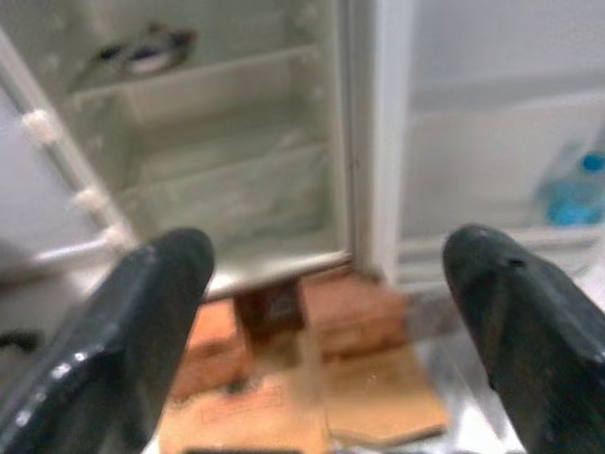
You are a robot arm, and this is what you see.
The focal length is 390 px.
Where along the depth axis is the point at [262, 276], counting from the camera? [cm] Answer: Approximately 81.3cm.
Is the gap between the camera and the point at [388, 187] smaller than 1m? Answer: Yes.
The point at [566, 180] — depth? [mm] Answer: Approximately 569mm.
